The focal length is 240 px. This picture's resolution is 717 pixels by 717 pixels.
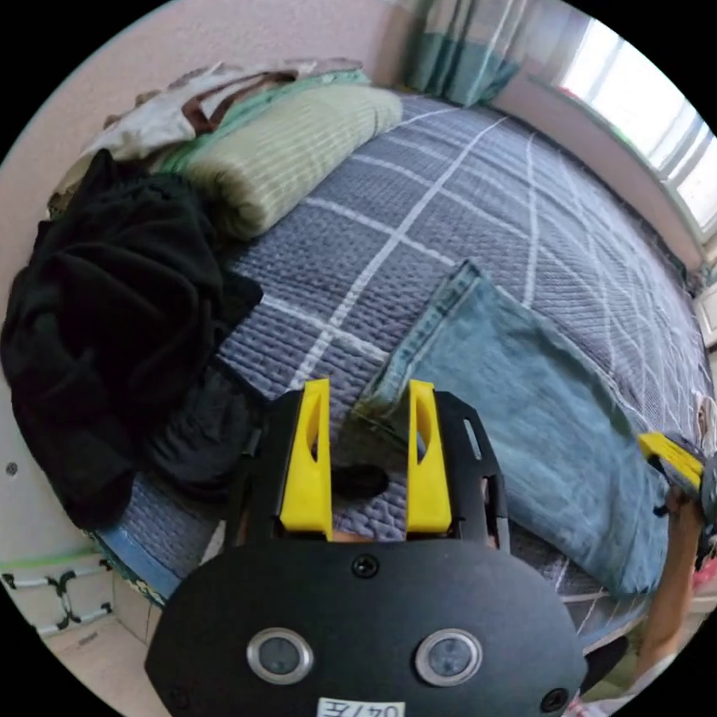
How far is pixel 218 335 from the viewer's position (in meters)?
0.166

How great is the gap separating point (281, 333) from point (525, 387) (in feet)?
0.741

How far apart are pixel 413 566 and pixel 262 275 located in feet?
0.809

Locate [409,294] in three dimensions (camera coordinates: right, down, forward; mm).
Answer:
(49, -62, 223)

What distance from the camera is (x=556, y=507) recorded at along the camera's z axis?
0.478ft

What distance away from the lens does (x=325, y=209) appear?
0.864ft

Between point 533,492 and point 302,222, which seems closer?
point 533,492

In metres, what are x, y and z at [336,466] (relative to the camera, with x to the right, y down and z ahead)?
(-0.016, 0.077, 0.159)

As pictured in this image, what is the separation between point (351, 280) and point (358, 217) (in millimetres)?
104

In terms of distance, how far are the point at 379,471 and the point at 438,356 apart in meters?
0.103

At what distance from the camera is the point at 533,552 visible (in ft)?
0.424

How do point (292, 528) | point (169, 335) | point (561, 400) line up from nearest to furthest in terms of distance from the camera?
point (292, 528), point (169, 335), point (561, 400)

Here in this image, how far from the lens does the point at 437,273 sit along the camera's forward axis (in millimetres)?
239

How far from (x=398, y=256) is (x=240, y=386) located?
19.8 centimetres

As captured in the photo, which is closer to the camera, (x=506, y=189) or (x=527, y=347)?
(x=527, y=347)

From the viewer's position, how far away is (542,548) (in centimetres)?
13.1

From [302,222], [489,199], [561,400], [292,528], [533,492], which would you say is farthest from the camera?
[489,199]

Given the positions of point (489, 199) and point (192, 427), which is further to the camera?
point (489, 199)

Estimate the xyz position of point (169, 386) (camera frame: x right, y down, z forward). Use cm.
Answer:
(-13.1, 1.6, 13.5)

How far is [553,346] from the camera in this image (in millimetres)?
211

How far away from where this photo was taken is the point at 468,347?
19.9cm

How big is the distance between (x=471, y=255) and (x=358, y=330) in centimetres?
18.0

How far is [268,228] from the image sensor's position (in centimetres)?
22.7
